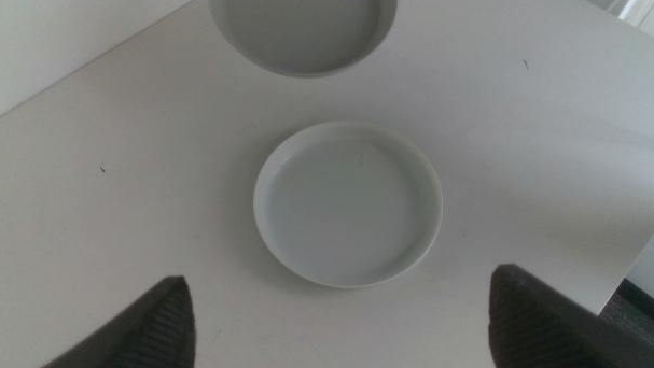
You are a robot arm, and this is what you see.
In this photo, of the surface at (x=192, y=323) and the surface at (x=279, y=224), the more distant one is the surface at (x=279, y=224).
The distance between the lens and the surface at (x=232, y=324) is 444 mm.
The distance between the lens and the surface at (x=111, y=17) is 588 mm.
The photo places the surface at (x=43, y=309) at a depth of 448 mm.
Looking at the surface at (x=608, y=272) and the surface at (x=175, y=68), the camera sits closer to the surface at (x=608, y=272).
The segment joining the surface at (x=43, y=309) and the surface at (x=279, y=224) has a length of 227 mm.
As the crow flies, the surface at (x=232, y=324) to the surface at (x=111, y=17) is 397 mm.
